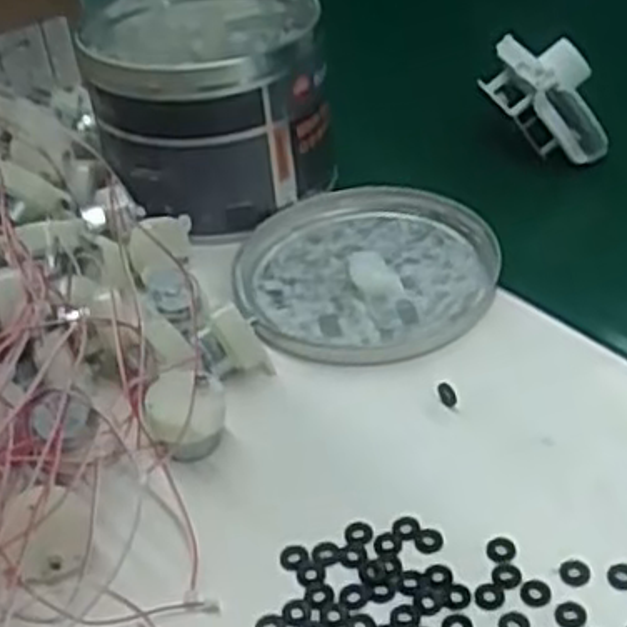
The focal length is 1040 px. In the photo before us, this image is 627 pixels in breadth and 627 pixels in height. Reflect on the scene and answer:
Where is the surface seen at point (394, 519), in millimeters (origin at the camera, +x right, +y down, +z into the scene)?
(31, 78, 393)

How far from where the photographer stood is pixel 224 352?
45.6cm

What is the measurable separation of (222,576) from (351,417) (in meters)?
0.09

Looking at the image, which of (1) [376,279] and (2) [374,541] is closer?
(2) [374,541]

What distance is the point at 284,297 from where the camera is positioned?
509 mm

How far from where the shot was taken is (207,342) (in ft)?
1.50

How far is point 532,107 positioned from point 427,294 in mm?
141

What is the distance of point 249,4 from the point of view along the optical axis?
58.7 cm

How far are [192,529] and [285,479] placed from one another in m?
0.04

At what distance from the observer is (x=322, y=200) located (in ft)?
1.82

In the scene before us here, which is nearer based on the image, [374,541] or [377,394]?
[374,541]

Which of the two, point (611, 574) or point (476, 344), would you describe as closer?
point (611, 574)

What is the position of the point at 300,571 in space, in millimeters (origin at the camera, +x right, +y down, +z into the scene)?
(-4, 94, 381)

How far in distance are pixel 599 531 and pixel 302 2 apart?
322 mm

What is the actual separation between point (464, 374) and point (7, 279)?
0.666ft

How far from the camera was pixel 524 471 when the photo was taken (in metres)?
0.41

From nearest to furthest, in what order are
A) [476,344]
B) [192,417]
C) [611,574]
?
[611,574], [192,417], [476,344]

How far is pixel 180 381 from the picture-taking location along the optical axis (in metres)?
0.43

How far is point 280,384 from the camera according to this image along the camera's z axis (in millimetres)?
467

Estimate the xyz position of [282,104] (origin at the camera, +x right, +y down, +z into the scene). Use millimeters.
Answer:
(-15, -105, 517)

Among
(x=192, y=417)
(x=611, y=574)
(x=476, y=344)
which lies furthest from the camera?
(x=476, y=344)

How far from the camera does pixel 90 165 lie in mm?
562

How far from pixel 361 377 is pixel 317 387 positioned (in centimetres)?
2.0
